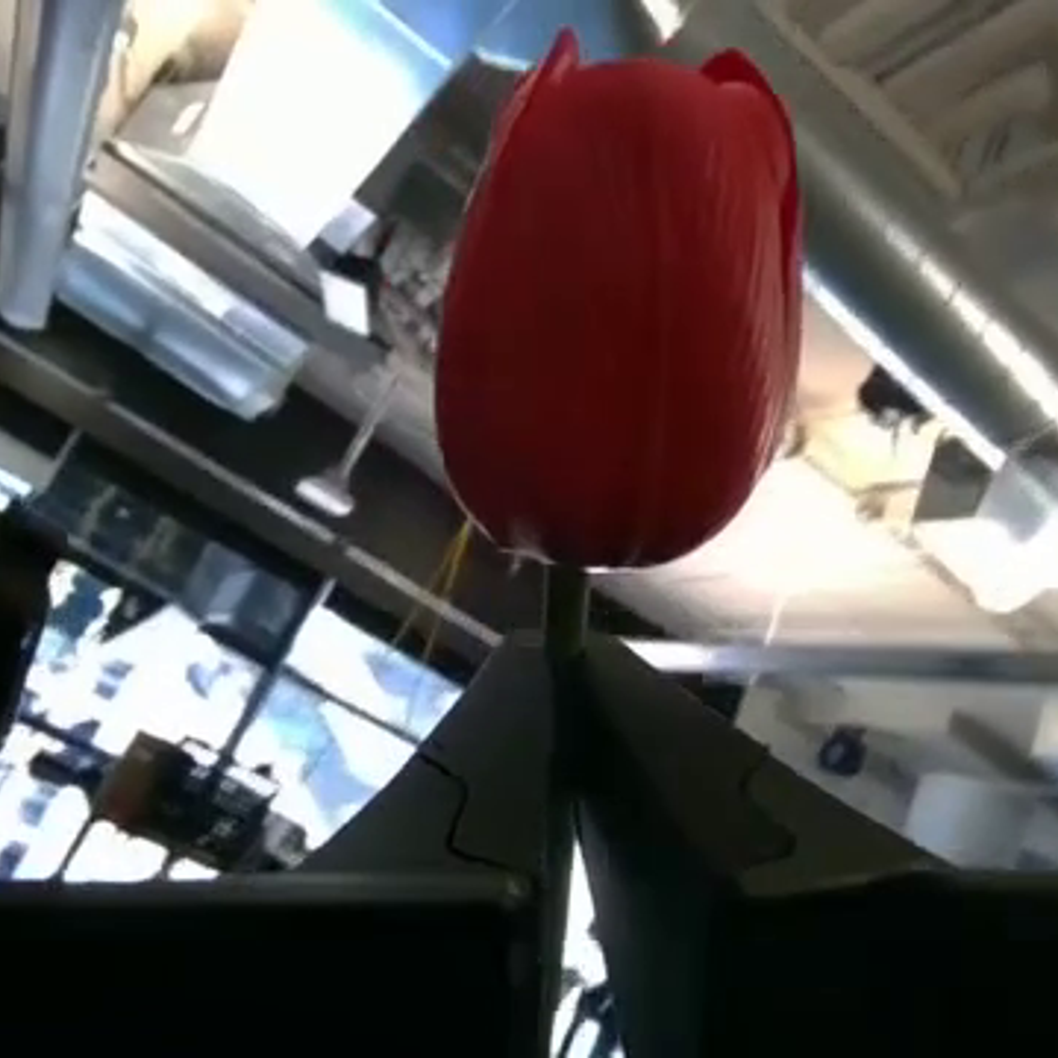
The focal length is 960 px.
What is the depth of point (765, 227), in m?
0.094
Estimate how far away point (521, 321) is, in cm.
9.3
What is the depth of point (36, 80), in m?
2.283
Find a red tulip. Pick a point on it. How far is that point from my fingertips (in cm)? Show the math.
Where the fingertips would meet: at (580, 681), depth ≈ 10.9 cm
Red tulip: at (624, 295), depth ≈ 9.0 cm
Ahead = object depth - fingertip depth = 9.0 - 10.9 = -1.9 cm
Right of the fingertips ≈ 0.2 cm
Down from the fingertips ≈ -4.0 cm
Total distance = sqrt(ahead^2 + right^2 + down^2) = sqrt((-1.9)^2 + 0.2^2 + (-4.0)^2) = 4.4 cm
